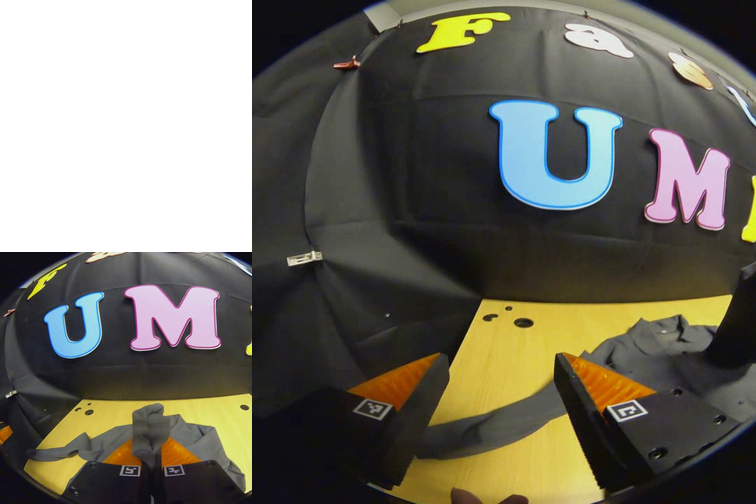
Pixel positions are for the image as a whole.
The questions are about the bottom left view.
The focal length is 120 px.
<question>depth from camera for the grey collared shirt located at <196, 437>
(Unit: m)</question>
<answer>0.320 m or so.</answer>
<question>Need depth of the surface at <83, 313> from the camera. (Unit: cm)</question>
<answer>It's 40.1 cm away.</answer>
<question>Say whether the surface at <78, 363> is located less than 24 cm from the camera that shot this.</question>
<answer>No</answer>
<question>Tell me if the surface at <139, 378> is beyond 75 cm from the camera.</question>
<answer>No</answer>
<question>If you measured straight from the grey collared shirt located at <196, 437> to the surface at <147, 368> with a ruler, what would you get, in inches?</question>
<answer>14.7 in</answer>
